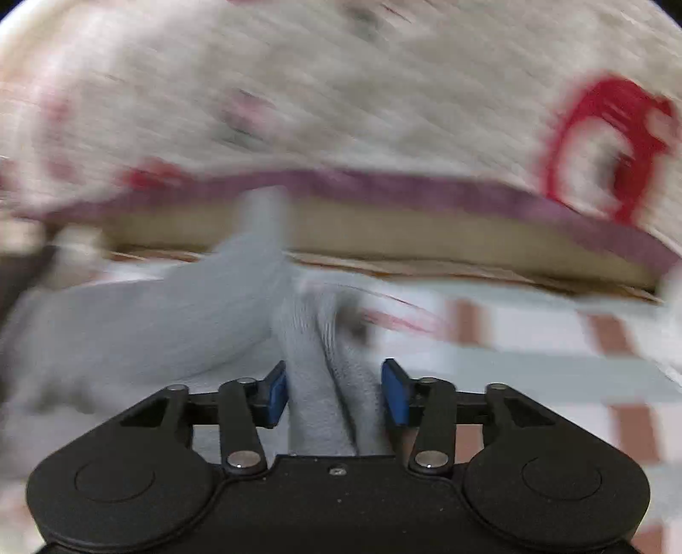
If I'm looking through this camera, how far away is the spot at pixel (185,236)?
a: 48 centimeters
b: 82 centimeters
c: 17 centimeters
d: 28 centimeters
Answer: a: 48 centimeters
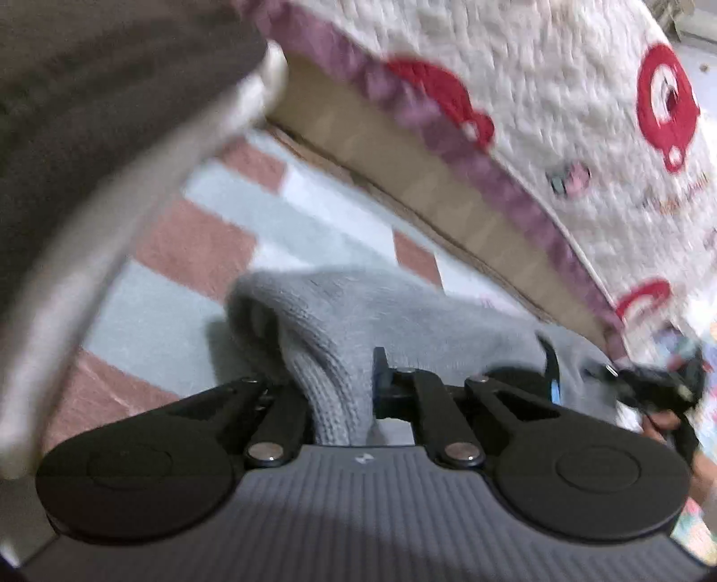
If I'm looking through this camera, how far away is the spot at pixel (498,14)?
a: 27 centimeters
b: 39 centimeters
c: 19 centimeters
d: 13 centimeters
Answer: a: 27 centimeters
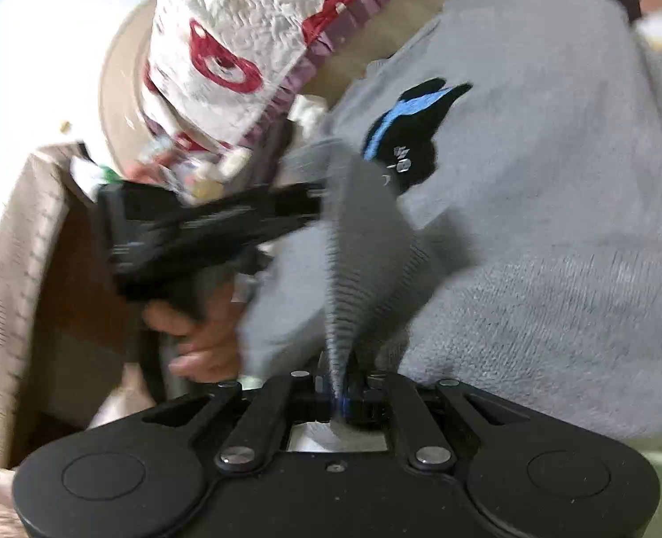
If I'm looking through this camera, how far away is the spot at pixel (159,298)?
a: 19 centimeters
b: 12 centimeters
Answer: a: 19 centimeters
